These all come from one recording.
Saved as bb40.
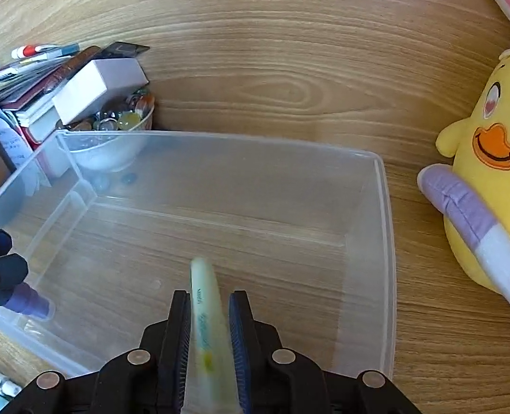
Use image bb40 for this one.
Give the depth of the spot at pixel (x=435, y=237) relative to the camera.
9 in.

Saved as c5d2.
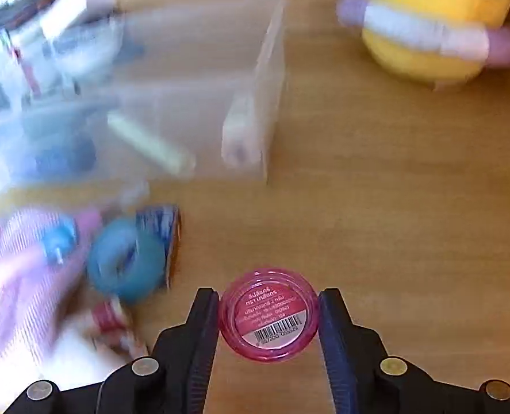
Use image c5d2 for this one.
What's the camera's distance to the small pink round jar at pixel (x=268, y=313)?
4 in.

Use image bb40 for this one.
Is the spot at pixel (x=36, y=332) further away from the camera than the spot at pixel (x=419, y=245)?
No.

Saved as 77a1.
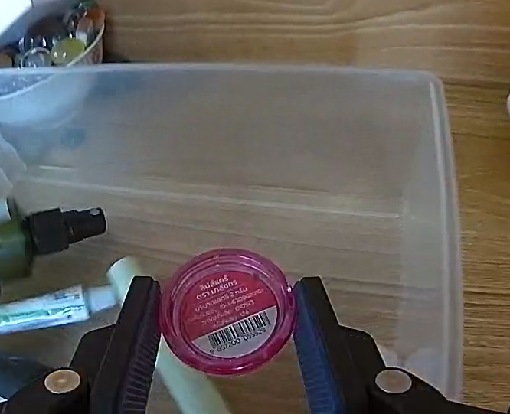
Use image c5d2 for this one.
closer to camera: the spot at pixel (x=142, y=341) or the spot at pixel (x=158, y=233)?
The spot at pixel (x=142, y=341).

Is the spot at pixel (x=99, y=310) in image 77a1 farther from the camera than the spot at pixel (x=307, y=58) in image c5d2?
No.

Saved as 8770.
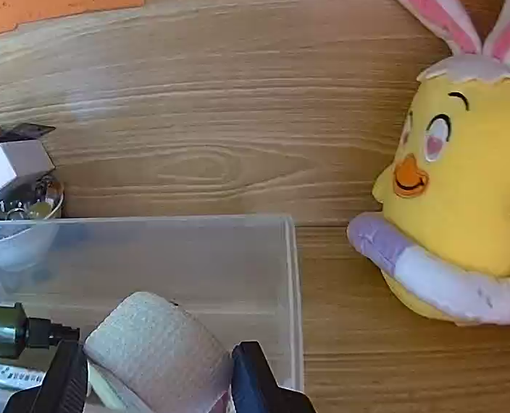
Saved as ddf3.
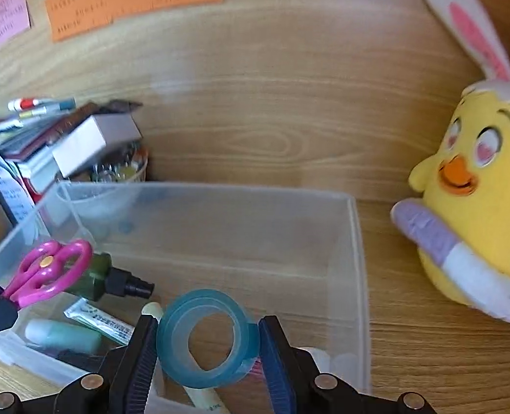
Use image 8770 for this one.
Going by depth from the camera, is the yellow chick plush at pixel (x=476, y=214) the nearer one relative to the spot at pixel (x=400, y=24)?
Yes.

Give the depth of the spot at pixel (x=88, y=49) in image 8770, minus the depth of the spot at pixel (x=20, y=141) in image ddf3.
4 in.

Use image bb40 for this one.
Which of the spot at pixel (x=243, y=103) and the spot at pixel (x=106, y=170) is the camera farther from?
The spot at pixel (x=243, y=103).

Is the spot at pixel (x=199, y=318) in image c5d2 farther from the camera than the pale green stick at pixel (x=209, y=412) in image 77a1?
No.

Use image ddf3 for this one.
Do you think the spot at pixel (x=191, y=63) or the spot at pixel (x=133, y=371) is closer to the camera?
The spot at pixel (x=133, y=371).

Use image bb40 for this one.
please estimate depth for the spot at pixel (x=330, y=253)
8 in.

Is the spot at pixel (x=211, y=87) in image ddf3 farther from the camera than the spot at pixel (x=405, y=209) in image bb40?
Yes.

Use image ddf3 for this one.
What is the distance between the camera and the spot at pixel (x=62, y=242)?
10 in.

